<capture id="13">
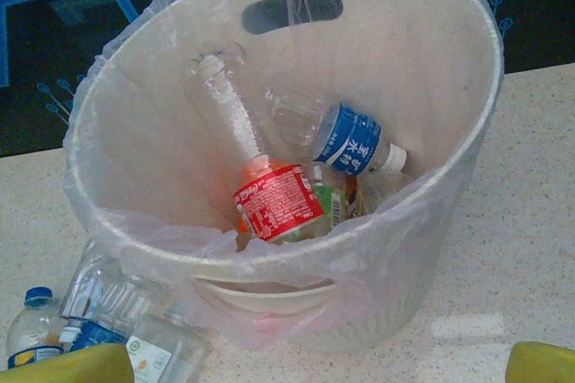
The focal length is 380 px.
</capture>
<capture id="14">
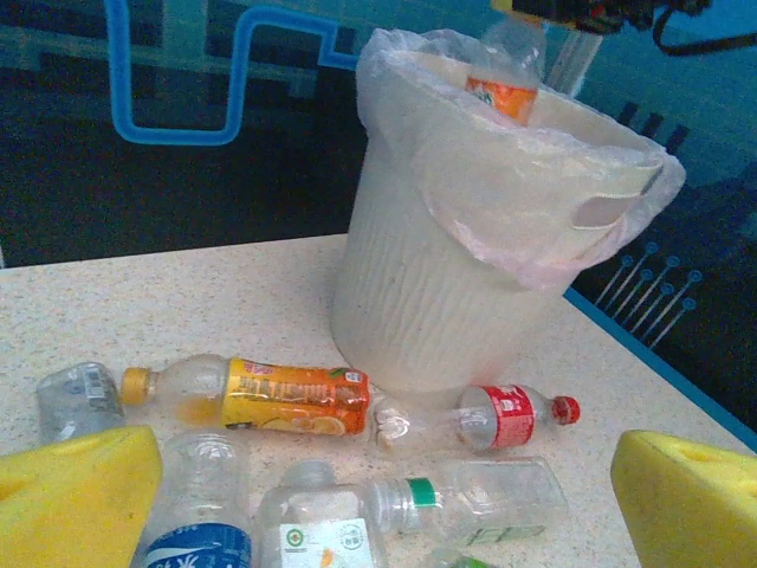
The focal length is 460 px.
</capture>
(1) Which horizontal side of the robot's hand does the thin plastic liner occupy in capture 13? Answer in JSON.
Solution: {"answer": "left"}
